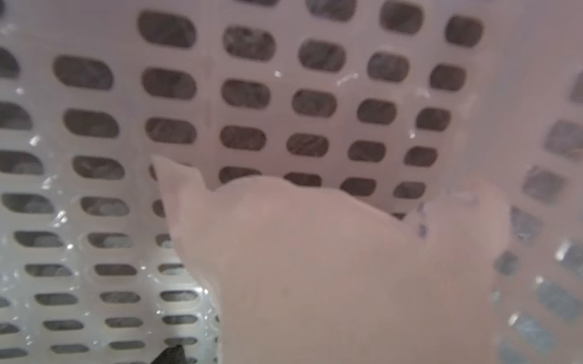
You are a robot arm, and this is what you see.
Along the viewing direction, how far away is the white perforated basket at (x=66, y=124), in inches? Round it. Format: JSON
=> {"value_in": 3}
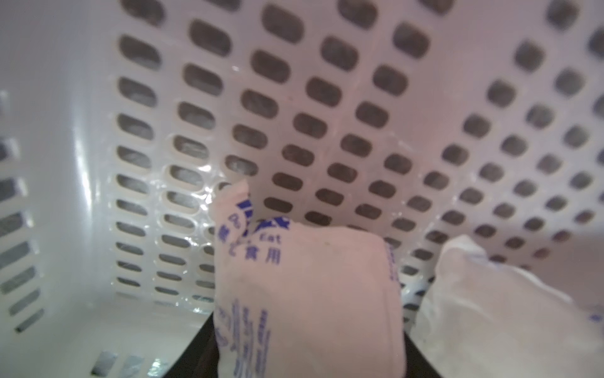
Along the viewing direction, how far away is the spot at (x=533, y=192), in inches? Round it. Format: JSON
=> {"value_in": 3}
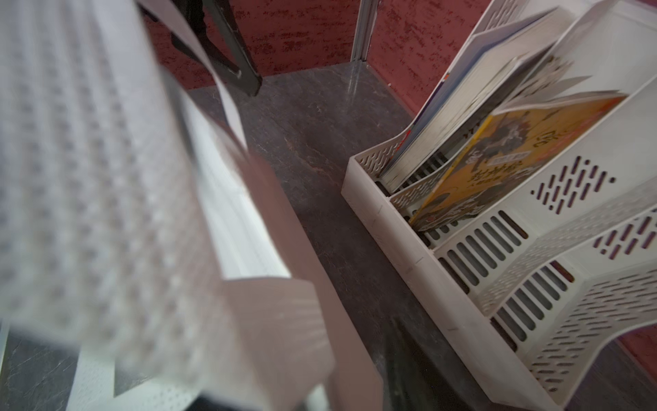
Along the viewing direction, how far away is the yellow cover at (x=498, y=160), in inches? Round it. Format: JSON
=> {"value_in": 10}
